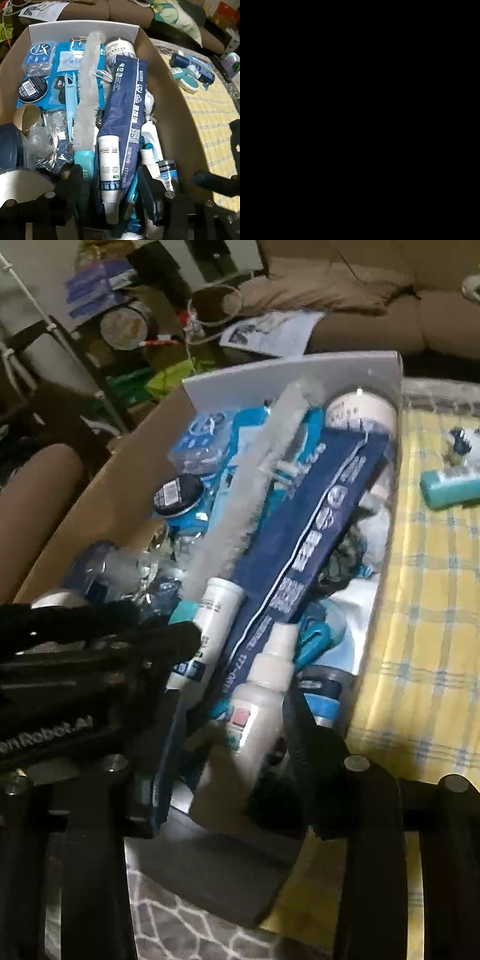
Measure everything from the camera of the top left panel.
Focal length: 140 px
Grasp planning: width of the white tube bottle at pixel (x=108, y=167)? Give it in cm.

2.3 centimeters

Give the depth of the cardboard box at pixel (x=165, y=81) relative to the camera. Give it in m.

0.196 meters

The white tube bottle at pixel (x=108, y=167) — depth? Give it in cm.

15.1 centimeters

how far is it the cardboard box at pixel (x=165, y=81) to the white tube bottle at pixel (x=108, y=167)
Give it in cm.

15.3 centimeters

